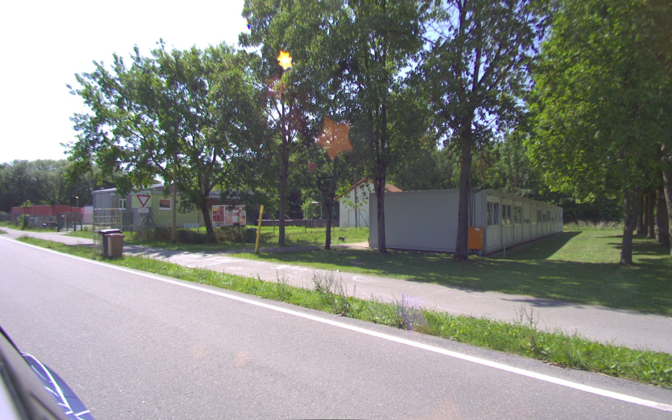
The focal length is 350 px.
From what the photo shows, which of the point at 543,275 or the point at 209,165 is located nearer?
the point at 543,275

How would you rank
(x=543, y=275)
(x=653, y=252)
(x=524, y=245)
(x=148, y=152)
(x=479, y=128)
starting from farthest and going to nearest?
(x=148, y=152) > (x=524, y=245) > (x=653, y=252) > (x=479, y=128) > (x=543, y=275)

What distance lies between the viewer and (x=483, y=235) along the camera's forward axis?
49.8 feet

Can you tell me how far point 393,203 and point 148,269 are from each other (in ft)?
39.5

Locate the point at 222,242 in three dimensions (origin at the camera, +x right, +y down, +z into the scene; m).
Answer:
(-7.68, 2.27, 24.66)

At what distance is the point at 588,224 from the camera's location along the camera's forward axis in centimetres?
5195

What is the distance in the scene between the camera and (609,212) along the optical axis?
49.9 metres

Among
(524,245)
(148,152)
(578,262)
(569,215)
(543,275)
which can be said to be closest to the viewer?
(543,275)

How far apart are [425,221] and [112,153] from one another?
20493 mm

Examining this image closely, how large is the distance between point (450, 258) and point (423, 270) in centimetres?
485

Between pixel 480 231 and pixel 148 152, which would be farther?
pixel 148 152

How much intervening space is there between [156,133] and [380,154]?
19539mm

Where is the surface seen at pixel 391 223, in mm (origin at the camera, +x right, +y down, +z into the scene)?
(3140, 747, 18169)

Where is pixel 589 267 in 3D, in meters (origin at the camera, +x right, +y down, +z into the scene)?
(8.27, 1.84, 11.17)

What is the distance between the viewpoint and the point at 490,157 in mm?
14942

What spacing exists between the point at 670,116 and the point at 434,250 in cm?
966

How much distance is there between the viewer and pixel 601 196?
26210 millimetres

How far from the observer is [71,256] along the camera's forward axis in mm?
14291

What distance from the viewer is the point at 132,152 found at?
24341mm

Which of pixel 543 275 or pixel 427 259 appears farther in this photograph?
pixel 427 259

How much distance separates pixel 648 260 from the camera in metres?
12.6

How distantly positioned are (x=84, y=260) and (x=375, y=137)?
11511mm

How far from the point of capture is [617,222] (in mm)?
52195
